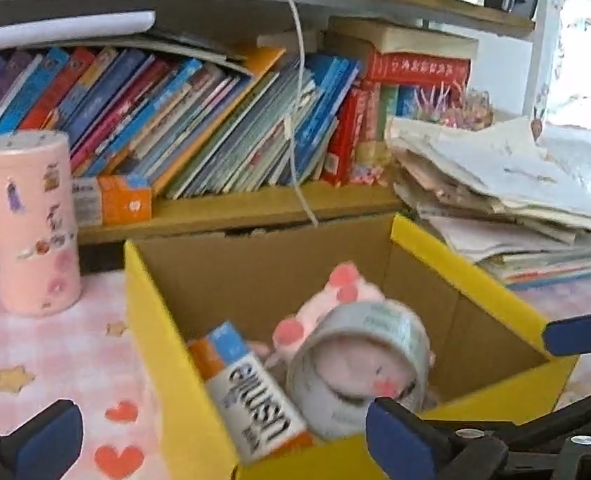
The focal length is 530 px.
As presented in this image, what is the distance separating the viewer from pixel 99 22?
1.418 feet

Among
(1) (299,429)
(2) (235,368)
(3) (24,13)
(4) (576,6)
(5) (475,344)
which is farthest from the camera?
(4) (576,6)

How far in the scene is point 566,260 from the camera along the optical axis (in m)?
0.636

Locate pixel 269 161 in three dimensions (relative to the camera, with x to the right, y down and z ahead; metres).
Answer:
(-0.034, -0.104, 0.691)

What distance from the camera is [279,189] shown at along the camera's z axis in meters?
0.712

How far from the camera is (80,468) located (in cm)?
30.4

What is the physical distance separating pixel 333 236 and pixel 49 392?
26.1 centimetres

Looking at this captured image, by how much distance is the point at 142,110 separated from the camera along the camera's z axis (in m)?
0.578

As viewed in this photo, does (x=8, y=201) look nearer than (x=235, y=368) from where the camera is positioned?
No

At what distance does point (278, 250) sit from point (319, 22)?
20.03 inches

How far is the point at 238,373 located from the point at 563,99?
1319mm

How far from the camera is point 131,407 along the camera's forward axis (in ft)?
1.201

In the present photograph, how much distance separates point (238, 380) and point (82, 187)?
347mm

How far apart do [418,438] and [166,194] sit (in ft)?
1.858

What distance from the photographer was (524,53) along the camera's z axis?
2.511ft

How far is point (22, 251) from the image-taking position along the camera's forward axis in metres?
0.419

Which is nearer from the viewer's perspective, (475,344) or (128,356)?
(475,344)

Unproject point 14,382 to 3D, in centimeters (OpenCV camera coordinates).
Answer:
(-22.2, 11.2, 36.5)

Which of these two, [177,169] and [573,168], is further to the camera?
[573,168]

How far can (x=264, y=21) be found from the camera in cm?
70.4

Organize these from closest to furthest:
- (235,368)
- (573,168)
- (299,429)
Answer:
1. (299,429)
2. (235,368)
3. (573,168)

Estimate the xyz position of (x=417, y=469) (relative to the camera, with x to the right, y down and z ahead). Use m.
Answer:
(0.029, 0.052, 0.112)

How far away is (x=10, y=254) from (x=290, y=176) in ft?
1.327
